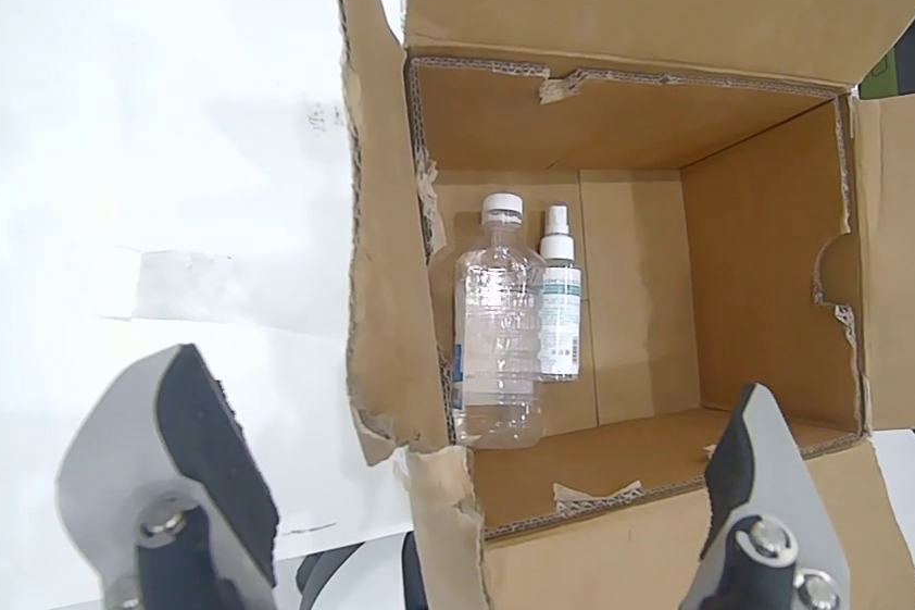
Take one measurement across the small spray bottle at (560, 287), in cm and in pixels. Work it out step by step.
True size ≈ 13.8 cm
Edge pixels: (559, 381), (561, 204)
Size in pixels = √((561 − 559)² + (381 − 204)²) = 177 px
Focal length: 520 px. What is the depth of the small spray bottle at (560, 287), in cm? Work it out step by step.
Distance from the camera = focal length × true size / size in pixels = 520 × 13.8 / 177 = 40.5 cm
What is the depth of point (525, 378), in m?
0.38
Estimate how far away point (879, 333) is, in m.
0.35
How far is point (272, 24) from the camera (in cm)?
35.8
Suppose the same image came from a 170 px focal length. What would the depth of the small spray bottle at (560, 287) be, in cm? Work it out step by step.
Distance from the camera = focal length × true size / size in pixels = 170 × 13.8 / 177 = 13.3 cm
